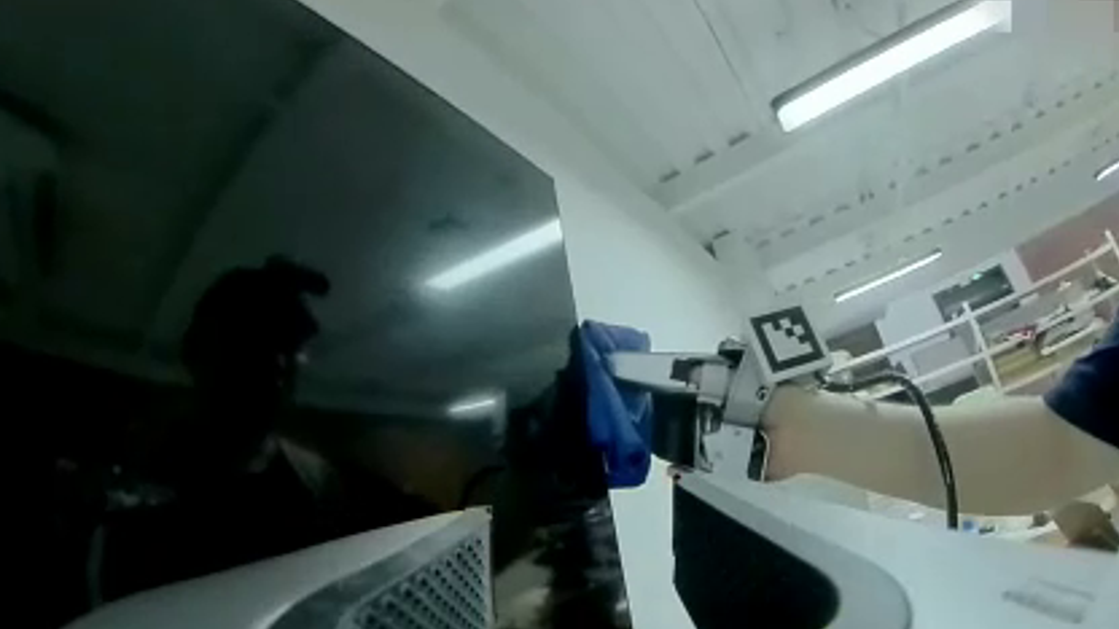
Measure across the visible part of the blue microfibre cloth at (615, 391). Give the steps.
Physical size ≈ 13.9 cm
Opposite edges: (615, 326), (615, 487)
Size in the image = 487 - 326 = 161 px
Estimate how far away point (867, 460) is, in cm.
26.1
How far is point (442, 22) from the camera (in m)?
1.14
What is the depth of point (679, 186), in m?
2.28
